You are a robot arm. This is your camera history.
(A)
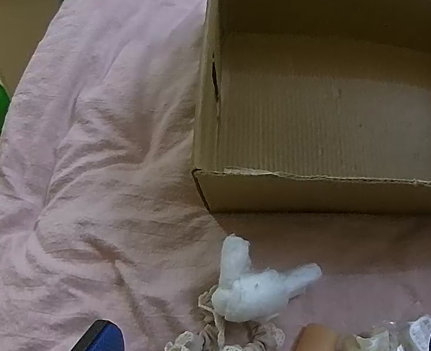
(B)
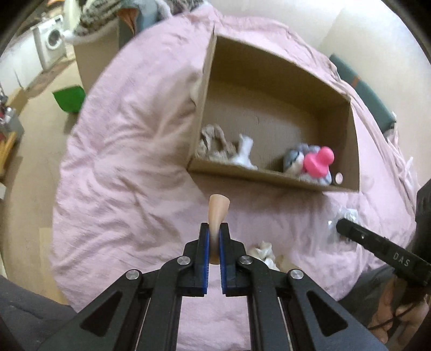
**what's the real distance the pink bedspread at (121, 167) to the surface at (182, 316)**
20.2 cm

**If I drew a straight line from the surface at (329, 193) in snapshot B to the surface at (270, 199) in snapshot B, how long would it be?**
15.2 cm

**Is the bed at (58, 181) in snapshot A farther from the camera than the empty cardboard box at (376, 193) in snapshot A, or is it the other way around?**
The bed

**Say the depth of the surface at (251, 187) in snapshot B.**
24.6 cm

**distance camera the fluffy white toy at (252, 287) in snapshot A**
18.9 cm

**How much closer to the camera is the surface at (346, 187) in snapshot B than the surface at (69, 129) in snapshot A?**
10.8 cm

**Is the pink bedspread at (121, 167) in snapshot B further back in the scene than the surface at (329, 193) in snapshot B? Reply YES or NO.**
NO

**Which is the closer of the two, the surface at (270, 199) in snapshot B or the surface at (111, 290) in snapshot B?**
The surface at (111, 290) in snapshot B

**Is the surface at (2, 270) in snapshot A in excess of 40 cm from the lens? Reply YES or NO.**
NO

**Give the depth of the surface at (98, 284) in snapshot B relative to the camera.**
13.7 cm

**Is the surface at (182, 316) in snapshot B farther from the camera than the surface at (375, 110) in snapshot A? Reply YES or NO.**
NO

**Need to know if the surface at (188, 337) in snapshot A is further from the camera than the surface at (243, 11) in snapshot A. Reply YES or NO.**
NO

